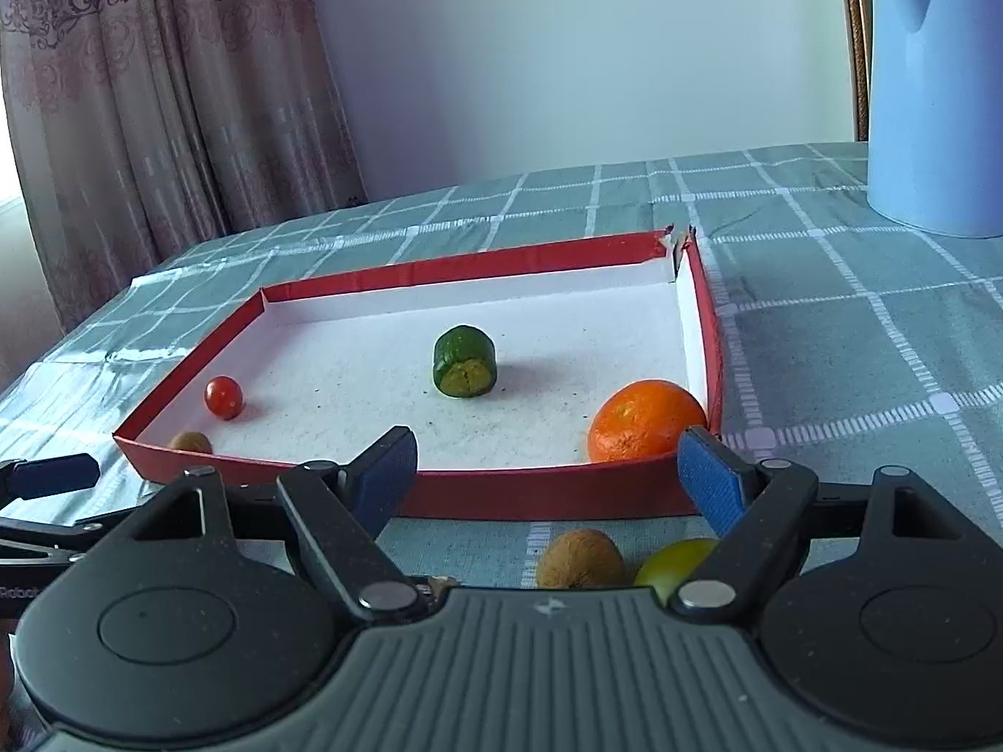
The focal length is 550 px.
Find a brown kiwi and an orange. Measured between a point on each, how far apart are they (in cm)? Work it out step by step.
Brown kiwi: at (580, 558), depth ~ 15.4 cm
Orange: at (645, 417), depth ~ 18.8 cm
Difference across the image ~ 4.5 cm
Depth difference = 18.8 - 15.4 = 3.4 cm
Distance = sqrt(difference across the image**2 + depth difference**2) = sqrt(4.5**2 + 3.4**2) = 5.6 cm
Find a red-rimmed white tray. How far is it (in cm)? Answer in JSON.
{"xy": [329, 361], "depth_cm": 33.4}
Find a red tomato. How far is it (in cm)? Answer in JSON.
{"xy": [225, 397], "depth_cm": 28.7}
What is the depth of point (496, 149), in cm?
124.0
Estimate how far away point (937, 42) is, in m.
0.290
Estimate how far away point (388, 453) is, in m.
0.111
